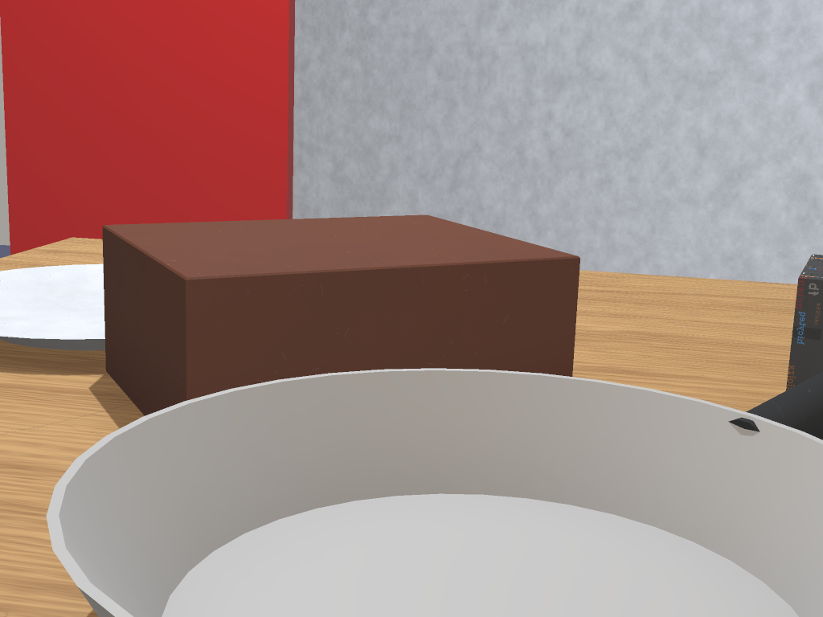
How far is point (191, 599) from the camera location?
1.058ft

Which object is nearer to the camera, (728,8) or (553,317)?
(553,317)

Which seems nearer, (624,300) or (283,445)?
(283,445)

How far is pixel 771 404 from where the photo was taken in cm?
38.9

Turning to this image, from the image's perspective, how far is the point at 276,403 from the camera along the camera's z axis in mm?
397

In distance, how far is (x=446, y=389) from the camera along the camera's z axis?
0.42 metres

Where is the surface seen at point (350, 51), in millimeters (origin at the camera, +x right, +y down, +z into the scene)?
(-242, -1026, 4391)

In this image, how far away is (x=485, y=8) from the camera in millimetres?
3858

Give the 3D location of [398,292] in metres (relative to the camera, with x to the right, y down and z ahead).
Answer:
(-0.006, -0.007, 0.467)

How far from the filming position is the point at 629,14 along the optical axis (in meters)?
3.44

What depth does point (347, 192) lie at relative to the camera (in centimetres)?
451.0

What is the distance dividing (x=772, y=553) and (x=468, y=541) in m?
0.10

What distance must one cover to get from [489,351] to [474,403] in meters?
0.08

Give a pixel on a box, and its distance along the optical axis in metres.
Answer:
(326,302), 0.453 metres

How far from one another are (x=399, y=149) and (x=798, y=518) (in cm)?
397.6

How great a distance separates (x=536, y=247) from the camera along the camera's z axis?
0.53 m

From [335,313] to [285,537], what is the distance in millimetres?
116

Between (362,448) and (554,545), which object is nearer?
(554,545)
